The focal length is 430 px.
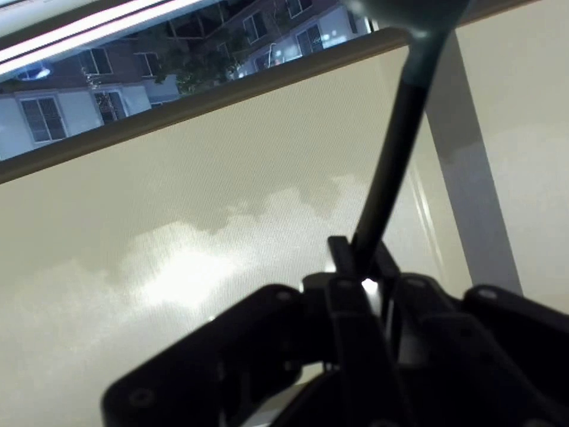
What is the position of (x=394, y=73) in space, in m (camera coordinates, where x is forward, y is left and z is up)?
(0.778, -0.195, 0.248)

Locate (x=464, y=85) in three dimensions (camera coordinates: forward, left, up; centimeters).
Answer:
(78.3, -32.0, 22.7)

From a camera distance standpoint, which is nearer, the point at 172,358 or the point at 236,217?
the point at 172,358

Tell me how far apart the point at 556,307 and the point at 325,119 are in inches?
22.33

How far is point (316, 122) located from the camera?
2.573 feet

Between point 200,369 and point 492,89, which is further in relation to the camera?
point 492,89

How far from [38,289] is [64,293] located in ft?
0.162

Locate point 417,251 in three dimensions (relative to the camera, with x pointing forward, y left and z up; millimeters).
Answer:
(842, -255, -74)

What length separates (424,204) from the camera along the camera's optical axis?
0.821 metres

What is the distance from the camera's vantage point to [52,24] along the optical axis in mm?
822

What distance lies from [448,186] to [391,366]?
783 mm

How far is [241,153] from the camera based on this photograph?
78.8 cm

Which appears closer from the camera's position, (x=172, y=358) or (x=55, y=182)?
(x=172, y=358)

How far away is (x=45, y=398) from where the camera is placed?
84.6 cm

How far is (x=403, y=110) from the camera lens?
12.9cm

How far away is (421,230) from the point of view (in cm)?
83.4

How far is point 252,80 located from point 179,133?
160 millimetres

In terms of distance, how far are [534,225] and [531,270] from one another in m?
0.085

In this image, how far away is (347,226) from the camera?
0.815 meters

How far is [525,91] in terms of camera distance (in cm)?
78.0

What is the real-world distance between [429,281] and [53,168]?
80.4 centimetres
